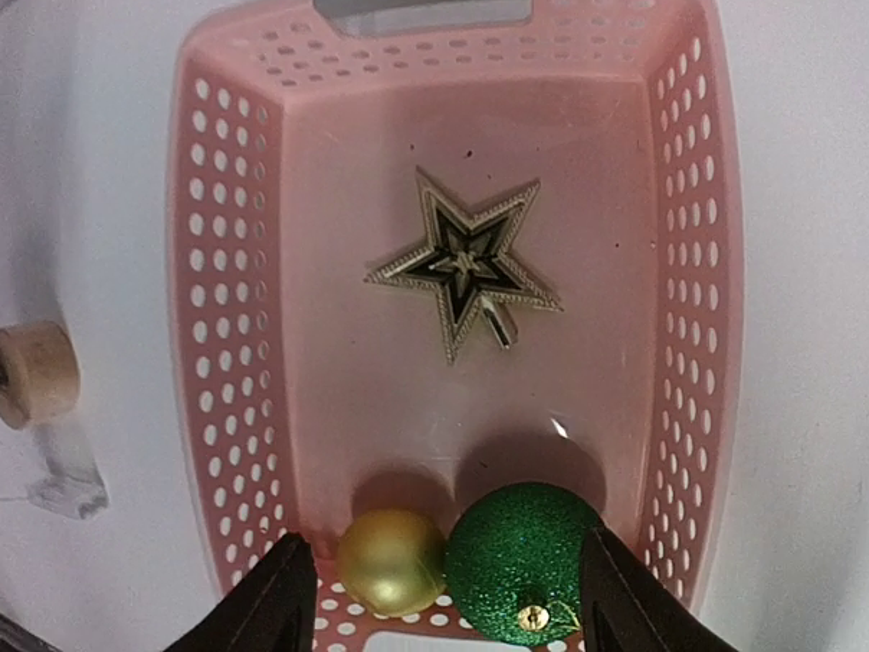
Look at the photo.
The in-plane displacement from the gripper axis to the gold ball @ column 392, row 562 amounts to 0.025 m left and 0.109 m down.
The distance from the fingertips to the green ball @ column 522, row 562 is 0.103 m.
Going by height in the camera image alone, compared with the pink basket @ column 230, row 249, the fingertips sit lower.
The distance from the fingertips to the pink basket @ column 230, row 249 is 0.171 m.
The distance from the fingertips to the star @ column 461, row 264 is 0.157 m.
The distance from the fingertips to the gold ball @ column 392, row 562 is 0.133 m.
